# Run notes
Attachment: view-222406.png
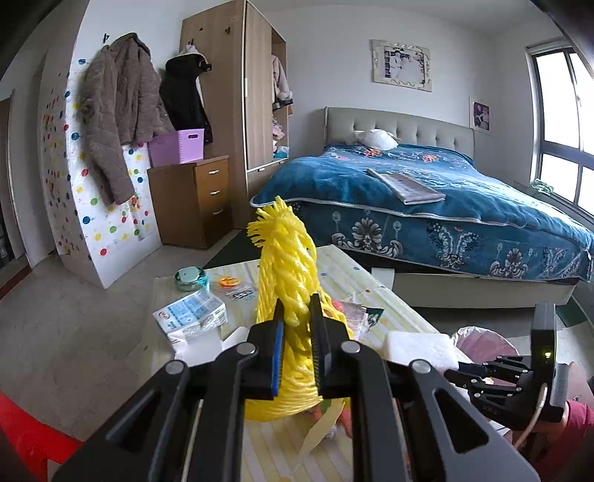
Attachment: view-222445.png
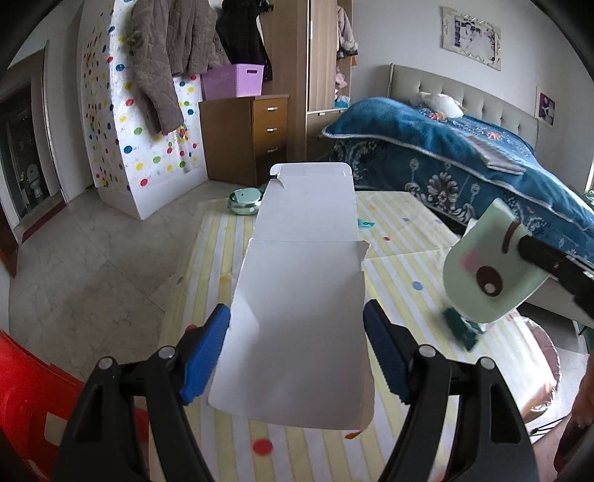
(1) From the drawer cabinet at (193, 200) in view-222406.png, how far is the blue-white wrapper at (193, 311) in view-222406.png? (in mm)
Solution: Approx. 1183 millimeters.
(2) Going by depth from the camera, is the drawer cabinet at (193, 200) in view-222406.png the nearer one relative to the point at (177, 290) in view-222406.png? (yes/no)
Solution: No.
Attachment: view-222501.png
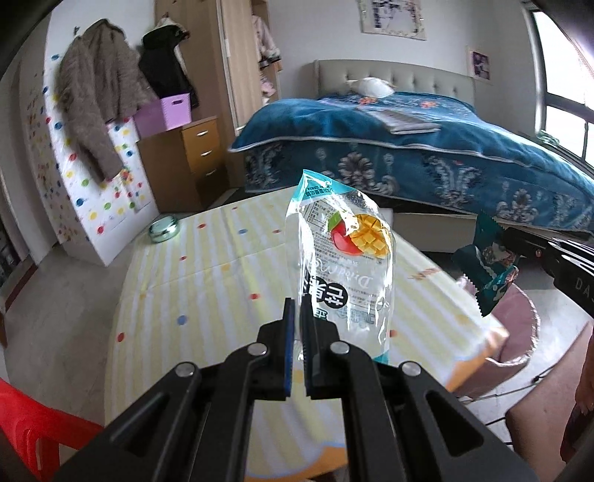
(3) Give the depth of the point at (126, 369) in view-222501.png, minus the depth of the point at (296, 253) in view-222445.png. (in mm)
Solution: 33 millimeters.
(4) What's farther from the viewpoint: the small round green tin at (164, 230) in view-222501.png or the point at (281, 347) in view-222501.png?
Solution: The small round green tin at (164, 230) in view-222501.png.
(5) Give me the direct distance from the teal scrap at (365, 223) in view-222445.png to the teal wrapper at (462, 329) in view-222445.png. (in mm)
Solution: Approx. 219 millimeters.
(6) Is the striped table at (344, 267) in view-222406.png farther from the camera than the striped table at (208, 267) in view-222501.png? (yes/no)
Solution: Yes.
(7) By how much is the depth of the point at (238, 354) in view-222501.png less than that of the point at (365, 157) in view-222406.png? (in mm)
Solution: 1759 millimeters.
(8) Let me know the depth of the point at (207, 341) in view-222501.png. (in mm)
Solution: Approx. 215 millimeters.
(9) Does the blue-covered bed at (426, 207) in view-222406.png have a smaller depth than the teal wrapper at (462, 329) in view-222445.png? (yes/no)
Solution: No.
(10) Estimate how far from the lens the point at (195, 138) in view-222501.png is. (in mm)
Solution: Approx. 1206 millimeters.
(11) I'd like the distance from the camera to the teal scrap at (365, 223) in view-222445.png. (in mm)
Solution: Approx. 353 millimeters.
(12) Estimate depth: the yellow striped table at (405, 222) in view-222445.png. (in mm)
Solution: Approx. 363 millimeters.
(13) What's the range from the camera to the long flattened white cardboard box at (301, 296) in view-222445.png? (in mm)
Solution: Approx. 127 millimeters.
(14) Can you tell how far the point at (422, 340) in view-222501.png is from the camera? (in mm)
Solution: Approx. 190 millimeters.
